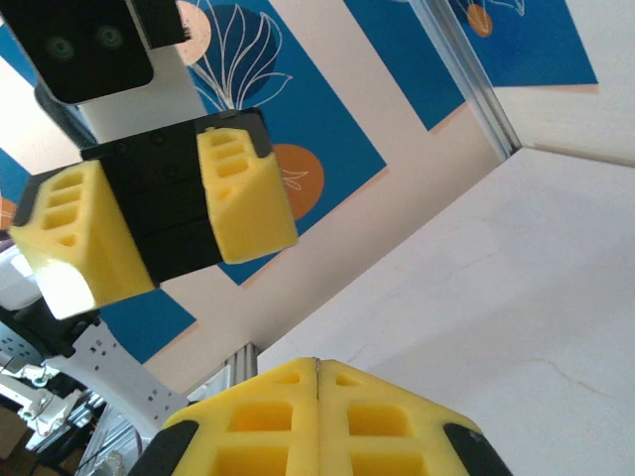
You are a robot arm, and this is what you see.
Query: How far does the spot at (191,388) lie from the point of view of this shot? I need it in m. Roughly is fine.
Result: 0.92 metres
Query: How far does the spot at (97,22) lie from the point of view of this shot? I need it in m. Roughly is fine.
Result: 0.14 metres
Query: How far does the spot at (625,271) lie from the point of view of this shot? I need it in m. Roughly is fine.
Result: 0.45 metres
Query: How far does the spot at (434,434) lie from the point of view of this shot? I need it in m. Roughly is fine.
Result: 0.06 metres
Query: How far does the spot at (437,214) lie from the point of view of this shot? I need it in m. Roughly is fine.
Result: 0.88 metres
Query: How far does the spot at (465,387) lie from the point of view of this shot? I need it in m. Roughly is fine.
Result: 0.47 metres
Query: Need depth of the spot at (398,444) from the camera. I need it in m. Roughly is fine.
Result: 0.06 metres
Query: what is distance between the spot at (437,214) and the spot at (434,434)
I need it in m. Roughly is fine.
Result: 0.86 metres
